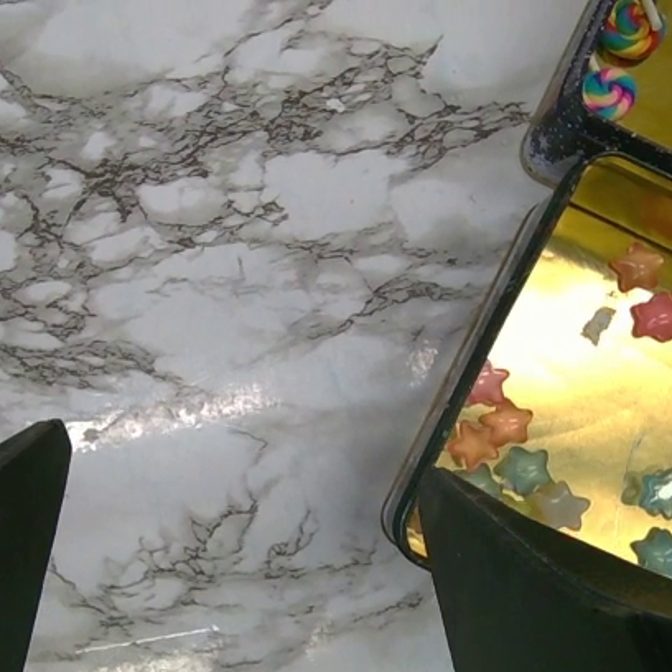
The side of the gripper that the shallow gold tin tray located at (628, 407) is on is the right.
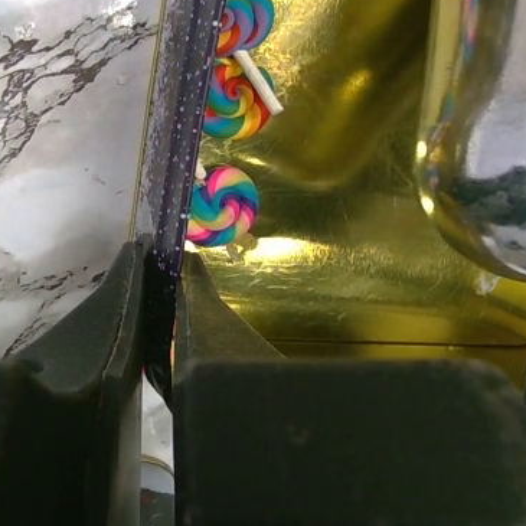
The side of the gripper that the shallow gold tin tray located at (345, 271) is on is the right.
